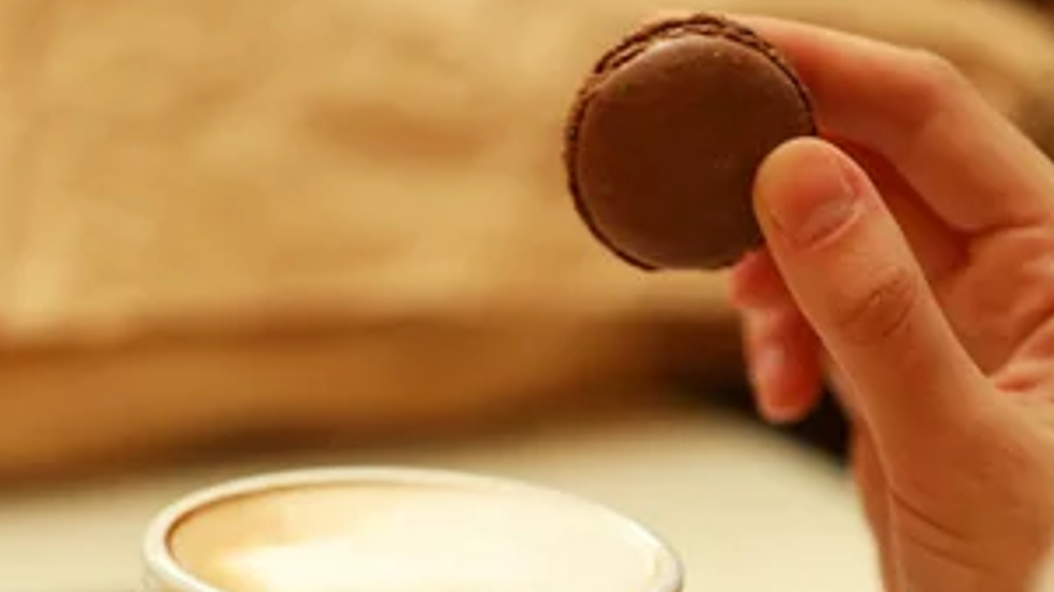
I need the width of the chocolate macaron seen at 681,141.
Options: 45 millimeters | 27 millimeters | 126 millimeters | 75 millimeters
45 millimeters
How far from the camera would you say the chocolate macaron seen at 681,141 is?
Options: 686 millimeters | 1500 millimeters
686 millimeters
